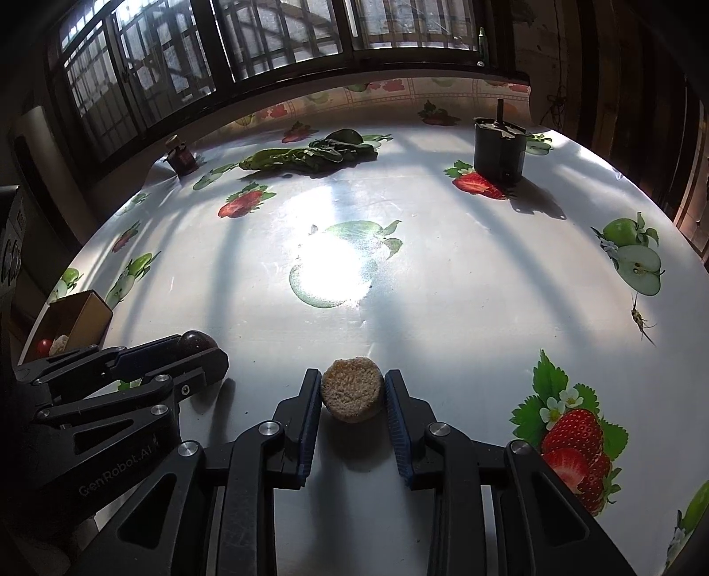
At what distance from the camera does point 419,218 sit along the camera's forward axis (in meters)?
0.210

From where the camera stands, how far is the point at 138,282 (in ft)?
0.771

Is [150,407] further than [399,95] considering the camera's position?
No

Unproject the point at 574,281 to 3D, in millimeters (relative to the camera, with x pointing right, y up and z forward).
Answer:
(159, 18, 144)

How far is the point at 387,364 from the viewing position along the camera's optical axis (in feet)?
0.449

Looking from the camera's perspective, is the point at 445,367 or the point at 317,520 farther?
the point at 445,367

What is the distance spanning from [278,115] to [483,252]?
1.734ft

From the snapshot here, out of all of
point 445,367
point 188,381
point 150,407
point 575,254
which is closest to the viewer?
point 150,407

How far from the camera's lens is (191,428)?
128 millimetres

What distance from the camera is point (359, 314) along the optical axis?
15.9 cm

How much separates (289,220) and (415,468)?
22.5cm

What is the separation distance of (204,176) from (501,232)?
0.497m

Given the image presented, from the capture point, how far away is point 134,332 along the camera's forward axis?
7.32 inches

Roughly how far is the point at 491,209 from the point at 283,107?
0.493m

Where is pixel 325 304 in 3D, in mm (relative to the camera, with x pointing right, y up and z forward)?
(-15, 1, 169)

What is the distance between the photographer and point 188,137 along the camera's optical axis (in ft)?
3.236

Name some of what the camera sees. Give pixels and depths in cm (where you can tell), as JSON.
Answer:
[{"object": "plum", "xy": [197, 340], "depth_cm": 14.0}, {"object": "insect", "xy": [638, 317]}]

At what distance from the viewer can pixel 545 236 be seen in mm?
175
